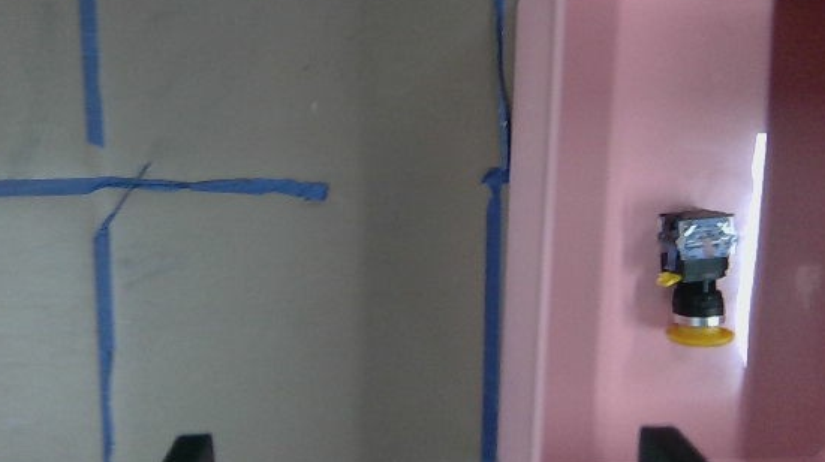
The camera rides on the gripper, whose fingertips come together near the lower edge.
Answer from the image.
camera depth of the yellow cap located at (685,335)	41.2 centimeters.
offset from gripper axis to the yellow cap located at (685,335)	Right: 17.3 centimeters; down: 5.2 centimeters.
